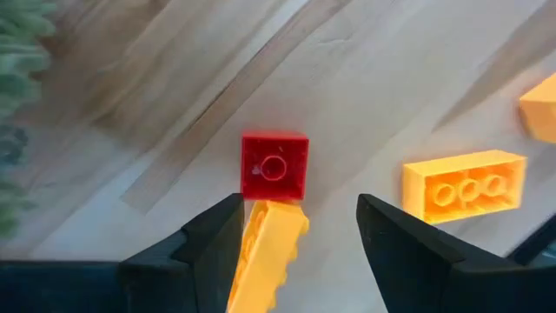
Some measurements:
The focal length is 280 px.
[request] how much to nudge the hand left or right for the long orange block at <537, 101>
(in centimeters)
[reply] right: 13.7cm
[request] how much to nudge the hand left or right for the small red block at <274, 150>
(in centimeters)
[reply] left: 1.3cm
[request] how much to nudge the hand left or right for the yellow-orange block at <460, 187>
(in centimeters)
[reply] right: 9.1cm
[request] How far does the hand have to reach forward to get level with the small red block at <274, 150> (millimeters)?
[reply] approx. 33mm
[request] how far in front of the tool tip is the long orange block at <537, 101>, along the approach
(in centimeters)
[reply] approx. 6.5cm
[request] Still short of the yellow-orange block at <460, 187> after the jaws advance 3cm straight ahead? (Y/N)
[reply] Y
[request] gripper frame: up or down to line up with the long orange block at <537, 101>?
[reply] up
